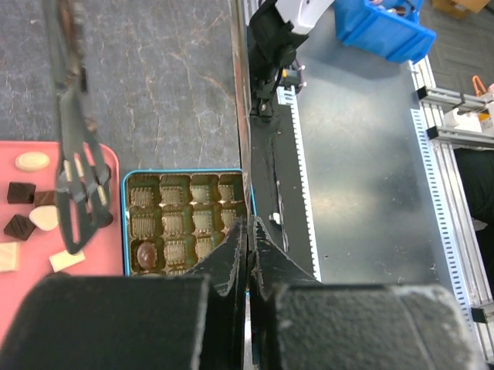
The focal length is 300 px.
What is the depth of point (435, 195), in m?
0.703
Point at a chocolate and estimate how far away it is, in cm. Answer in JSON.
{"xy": [21, 192], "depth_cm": 38.1}
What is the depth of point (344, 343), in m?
0.029
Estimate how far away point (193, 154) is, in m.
0.500
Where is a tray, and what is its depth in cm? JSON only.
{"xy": [182, 211], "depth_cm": 45.4}
